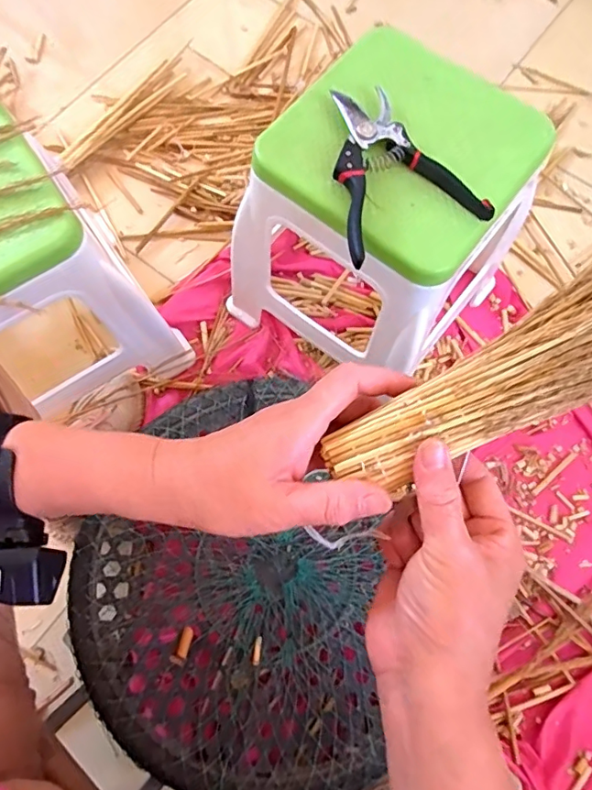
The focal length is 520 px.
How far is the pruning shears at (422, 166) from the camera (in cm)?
49.8
